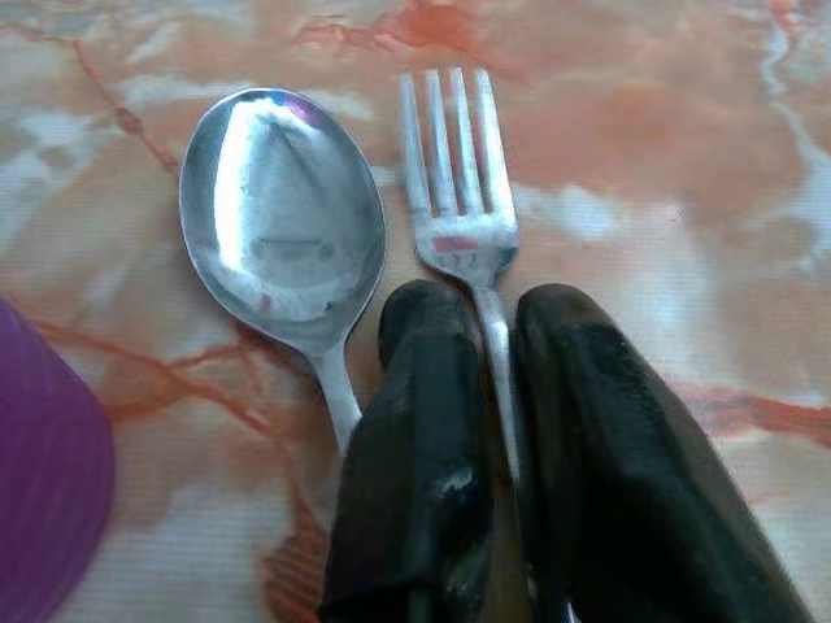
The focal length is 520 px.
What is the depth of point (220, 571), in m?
0.082
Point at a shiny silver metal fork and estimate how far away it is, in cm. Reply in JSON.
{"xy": [469, 239], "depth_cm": 11.4}
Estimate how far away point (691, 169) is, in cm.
12.8
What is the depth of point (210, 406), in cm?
9.6
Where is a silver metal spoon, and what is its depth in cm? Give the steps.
Position in the image: (281, 209)
Edge pixels: (235, 316), (380, 199)
Span in pixels = sqrt((380 - 235)^2 + (316 - 199)^2) = 186 px
Real span: about 4.0 cm
Distance = focal length * real span / span in pixels = 520 * 4.0 / 186 = 11.2 cm
